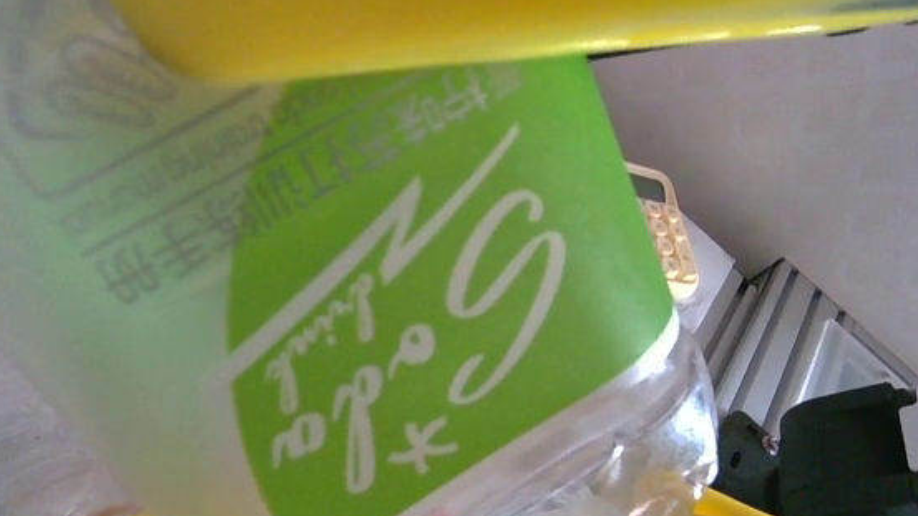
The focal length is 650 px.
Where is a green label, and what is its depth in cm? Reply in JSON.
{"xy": [457, 282], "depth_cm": 5.3}
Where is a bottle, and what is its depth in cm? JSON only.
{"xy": [352, 319], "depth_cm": 5.3}
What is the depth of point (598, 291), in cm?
5.6
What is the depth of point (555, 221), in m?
0.054
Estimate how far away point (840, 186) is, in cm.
56.6
